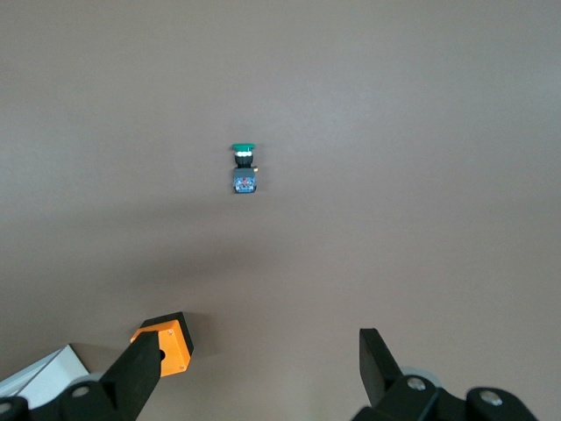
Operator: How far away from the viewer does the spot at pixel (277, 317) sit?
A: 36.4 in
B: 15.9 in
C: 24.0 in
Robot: C
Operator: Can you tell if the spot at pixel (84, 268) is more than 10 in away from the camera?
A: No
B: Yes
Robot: B
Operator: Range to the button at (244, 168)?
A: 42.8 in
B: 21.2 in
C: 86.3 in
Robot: B
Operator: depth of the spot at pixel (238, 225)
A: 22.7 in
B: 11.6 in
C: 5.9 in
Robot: A
